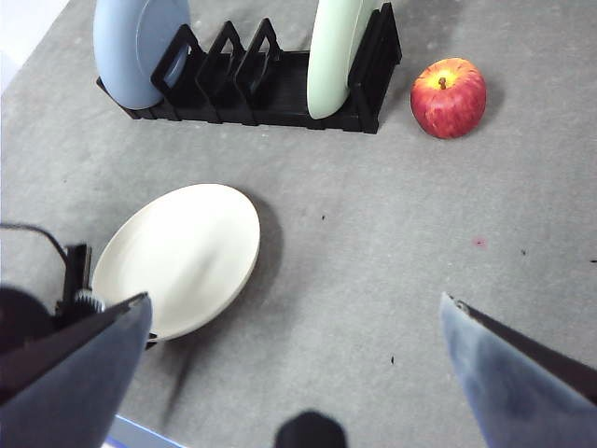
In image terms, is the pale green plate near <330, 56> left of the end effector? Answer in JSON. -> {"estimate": false}
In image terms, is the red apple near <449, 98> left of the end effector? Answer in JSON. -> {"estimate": false}
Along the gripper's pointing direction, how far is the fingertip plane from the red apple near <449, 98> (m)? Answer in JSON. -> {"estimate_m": 0.299}
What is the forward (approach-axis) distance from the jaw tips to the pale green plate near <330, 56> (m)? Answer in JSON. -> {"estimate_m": 0.286}
